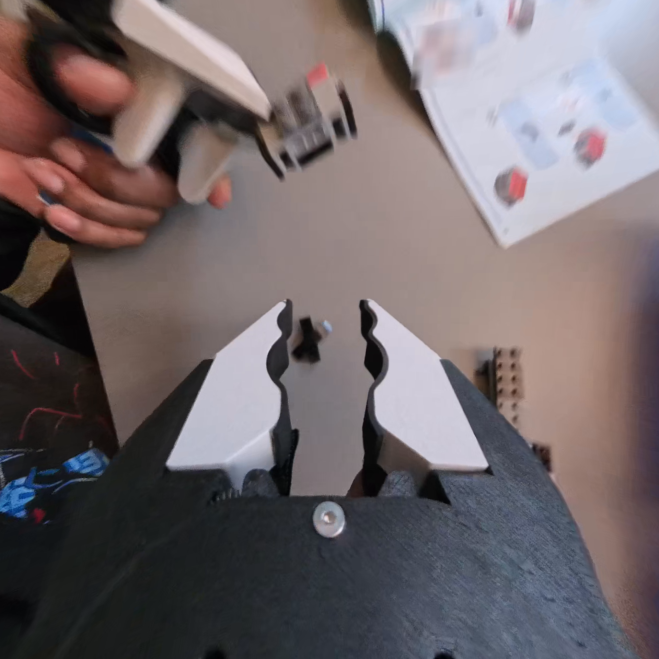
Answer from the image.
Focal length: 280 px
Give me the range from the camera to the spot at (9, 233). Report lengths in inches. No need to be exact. I'd say 8 in.
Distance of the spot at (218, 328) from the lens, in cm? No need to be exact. 20 cm or so.
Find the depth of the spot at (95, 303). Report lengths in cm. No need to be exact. Close to 21 cm.
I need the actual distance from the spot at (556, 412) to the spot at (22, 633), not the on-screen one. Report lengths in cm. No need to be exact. I get 36 cm.
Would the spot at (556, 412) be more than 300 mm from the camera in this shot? no
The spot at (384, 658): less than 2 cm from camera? no
